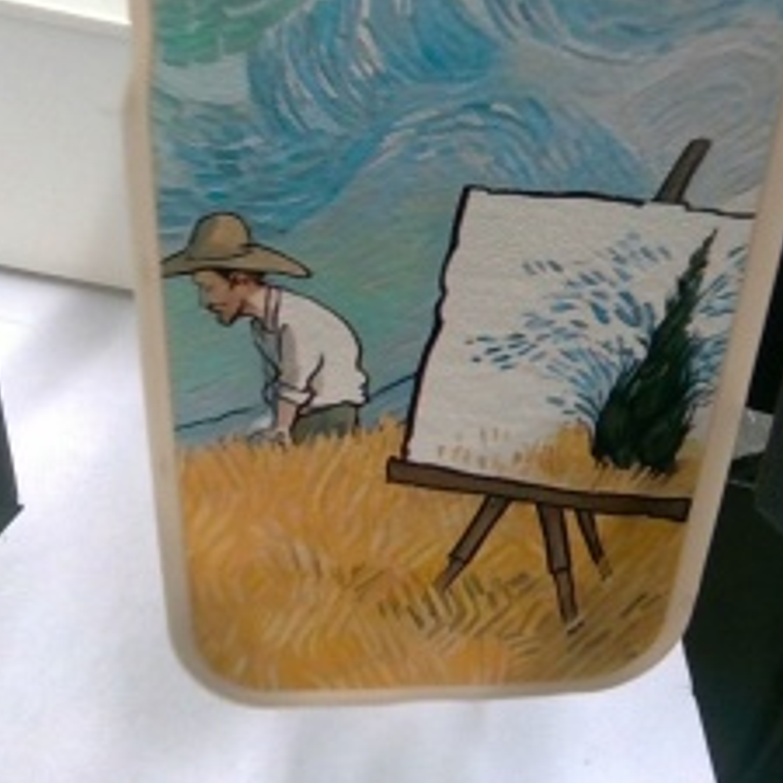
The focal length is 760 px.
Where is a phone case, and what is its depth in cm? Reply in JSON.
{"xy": [464, 179], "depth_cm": 8.5}
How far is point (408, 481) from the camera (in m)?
0.098
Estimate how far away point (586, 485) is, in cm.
9.8
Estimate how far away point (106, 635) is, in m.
0.169
